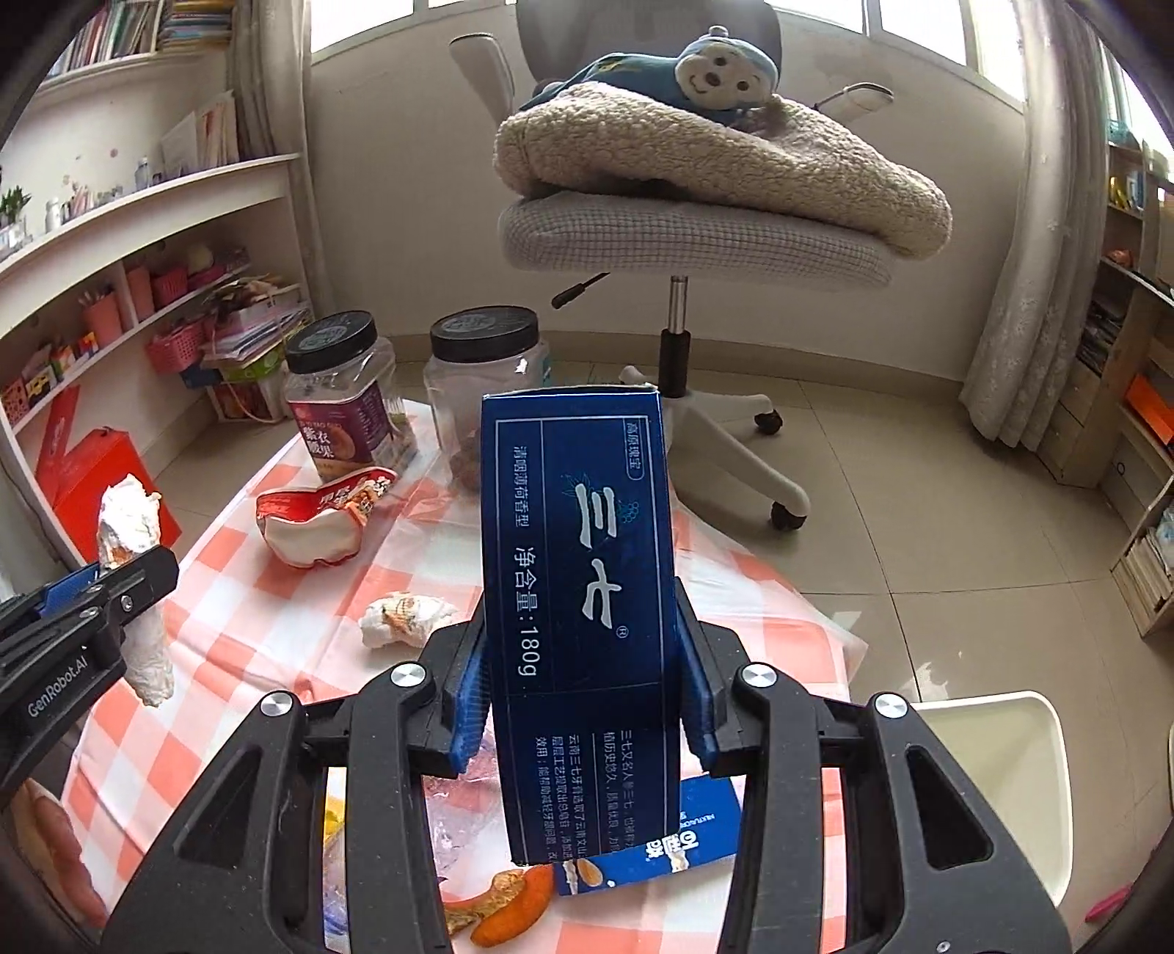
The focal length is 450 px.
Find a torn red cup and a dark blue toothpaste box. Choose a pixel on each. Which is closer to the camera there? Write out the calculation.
Torn red cup: at (307, 525), depth ~ 31.5 cm
Dark blue toothpaste box: at (577, 531), depth ~ 9.5 cm
Compare the depths: 9.5 < 31.5
Answer: dark blue toothpaste box
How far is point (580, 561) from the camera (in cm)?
9.5
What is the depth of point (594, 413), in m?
0.098
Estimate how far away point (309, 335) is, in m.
0.356
